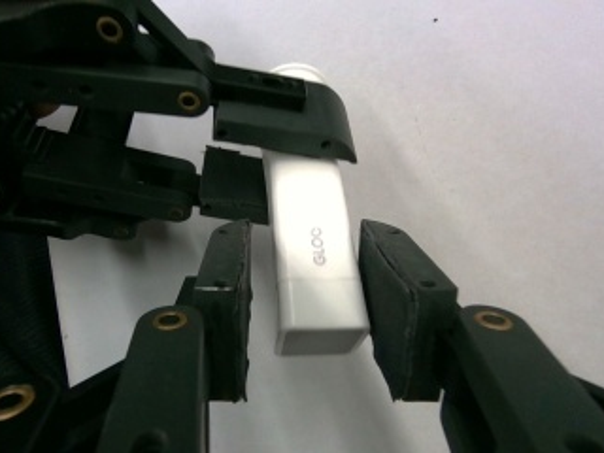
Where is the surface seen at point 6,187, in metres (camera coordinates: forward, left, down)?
(0.112, 0.086, -0.011)

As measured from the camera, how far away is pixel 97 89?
8.9 cm

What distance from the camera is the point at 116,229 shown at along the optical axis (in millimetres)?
130

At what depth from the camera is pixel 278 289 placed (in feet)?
0.297

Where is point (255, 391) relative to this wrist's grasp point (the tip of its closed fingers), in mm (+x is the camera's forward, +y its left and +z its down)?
(22, 15, 48)

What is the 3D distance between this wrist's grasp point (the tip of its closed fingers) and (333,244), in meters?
0.015

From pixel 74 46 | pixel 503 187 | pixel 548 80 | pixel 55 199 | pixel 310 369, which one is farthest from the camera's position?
pixel 548 80

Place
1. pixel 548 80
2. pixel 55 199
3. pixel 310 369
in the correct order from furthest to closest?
pixel 548 80
pixel 310 369
pixel 55 199

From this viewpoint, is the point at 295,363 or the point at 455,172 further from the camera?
the point at 455,172

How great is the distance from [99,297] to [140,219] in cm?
4.5

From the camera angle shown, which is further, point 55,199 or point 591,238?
point 591,238

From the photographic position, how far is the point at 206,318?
0.070m

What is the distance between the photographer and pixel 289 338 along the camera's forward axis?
0.091 meters

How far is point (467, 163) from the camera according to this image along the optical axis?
0.169 meters

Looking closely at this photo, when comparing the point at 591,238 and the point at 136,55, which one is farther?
the point at 591,238

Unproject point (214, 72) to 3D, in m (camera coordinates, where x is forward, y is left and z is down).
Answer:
(0.101, 0.022, -0.039)

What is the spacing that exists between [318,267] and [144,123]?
0.139 meters

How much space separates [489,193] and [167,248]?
0.418 feet

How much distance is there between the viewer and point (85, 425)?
0.058 metres

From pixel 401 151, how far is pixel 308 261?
9.4cm

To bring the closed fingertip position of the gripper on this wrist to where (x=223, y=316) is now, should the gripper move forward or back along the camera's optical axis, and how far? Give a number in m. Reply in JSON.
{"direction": "back", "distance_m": 0.042}

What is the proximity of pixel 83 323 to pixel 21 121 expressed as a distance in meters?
0.079

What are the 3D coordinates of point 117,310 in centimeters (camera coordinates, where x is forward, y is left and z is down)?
(15.2, 7.1, 3.2)

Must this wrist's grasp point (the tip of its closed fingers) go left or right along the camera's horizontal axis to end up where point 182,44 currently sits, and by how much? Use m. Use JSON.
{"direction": "left", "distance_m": 0.027}

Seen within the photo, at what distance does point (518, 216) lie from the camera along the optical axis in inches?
6.16

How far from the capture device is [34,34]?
0.079 m
